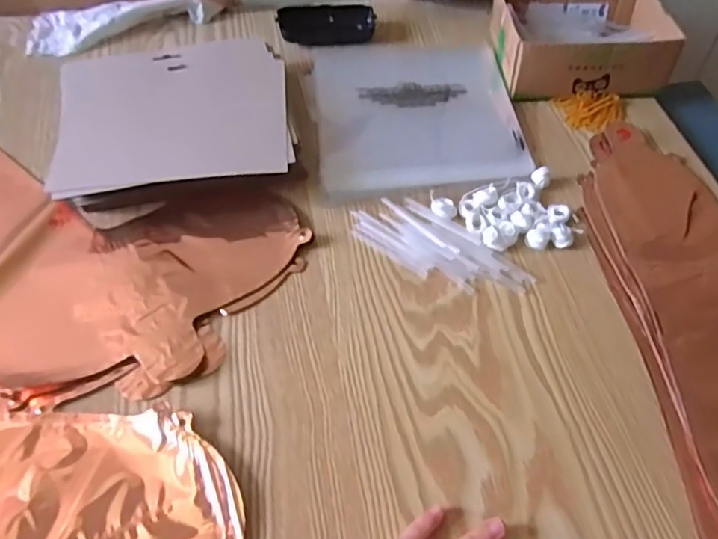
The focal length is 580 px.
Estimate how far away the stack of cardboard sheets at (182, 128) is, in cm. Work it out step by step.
Endpoints: (58, 130), (286, 101)
Real span ≈ 21.6 cm
Apparent span = √((286 − 58)² + (130 − 101)²) = 230 px
Depth = focal length × real span / apparent span = 580 × 21.6 / 230 = 54.5 cm
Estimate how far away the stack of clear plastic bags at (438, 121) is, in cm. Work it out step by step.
Endpoints: (316, 124), (521, 125)
Real span ≈ 21.4 cm
Apparent span = √((521 − 316)² + (125 − 124)²) = 205 px
Depth = focal length × real span / apparent span = 580 × 21.4 / 205 = 60.5 cm
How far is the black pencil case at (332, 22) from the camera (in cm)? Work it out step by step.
Endpoints: (278, 25), (376, 22)
Real span ≈ 11.5 cm
Apparent span = √((376 − 278)² + (25 − 22)²) = 98 px
Depth = focal length × real span / apparent span = 580 × 11.5 / 98 = 68.1 cm
